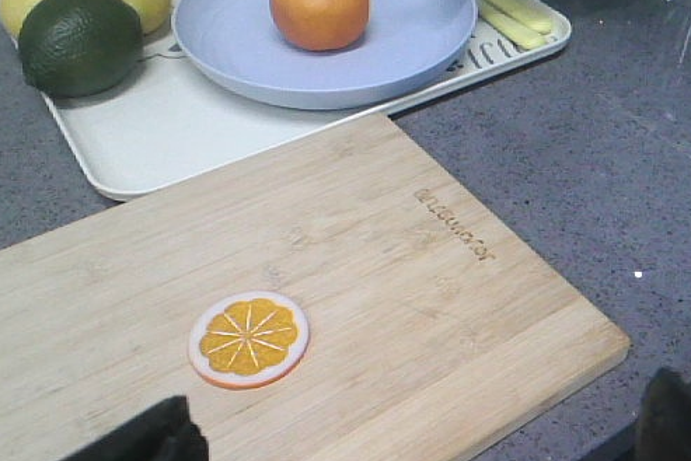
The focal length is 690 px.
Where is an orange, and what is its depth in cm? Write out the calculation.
Pixel: (314, 23)
Edge pixels: (275, 23), (366, 23)
Size in the image = 366 - 275 = 91 px
Real size ≈ 6.6 cm
Distance = focal length × real size / size in the image = 690 × 6.6 / 91 = 50.0 cm
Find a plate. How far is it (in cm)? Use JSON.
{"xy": [416, 34], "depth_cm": 55.3}
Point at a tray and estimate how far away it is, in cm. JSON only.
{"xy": [167, 128], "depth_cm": 47.1}
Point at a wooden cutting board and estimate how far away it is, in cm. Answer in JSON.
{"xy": [447, 335], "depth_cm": 34.7}
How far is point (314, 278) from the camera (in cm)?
37.0
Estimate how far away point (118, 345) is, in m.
0.338
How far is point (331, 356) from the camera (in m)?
0.337
